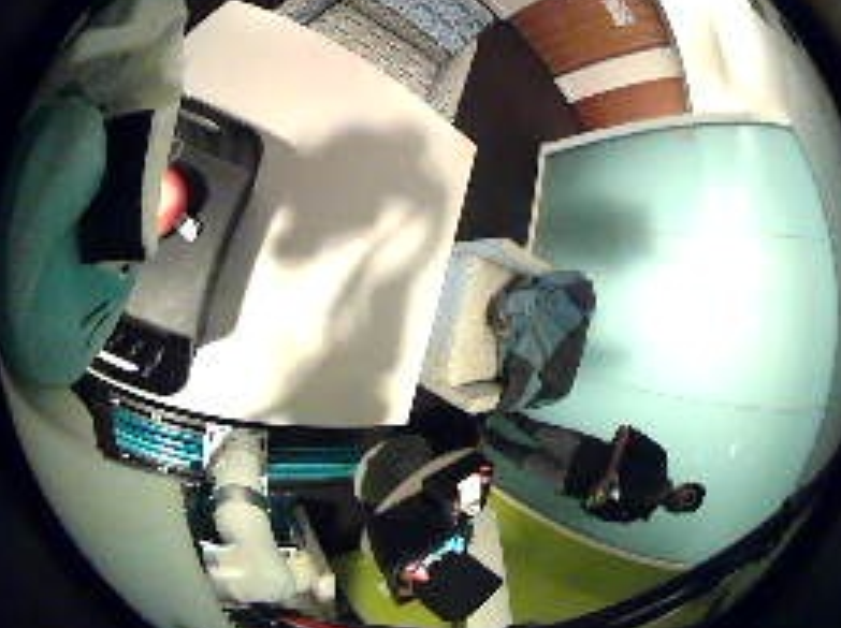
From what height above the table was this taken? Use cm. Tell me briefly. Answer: The camera is at 46.6 centimetres.
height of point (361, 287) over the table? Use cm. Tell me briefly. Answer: It's 0.0 centimetres up.
